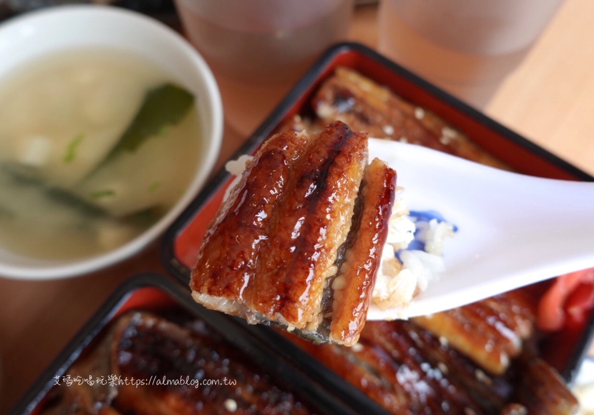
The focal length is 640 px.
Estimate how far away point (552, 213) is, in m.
0.194
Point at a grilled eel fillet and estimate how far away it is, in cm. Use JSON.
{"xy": [301, 235], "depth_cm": 14.5}
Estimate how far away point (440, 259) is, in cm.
19.5
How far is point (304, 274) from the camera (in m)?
0.142
